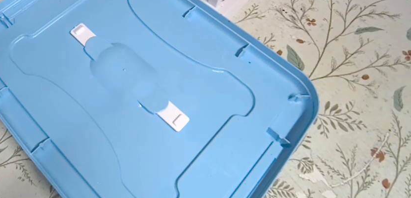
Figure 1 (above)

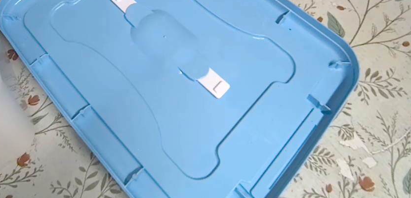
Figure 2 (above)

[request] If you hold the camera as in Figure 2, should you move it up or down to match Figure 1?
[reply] up
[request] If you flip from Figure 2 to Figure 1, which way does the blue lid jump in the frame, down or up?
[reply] down
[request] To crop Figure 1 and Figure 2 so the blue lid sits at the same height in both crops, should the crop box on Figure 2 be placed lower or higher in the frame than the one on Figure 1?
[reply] higher
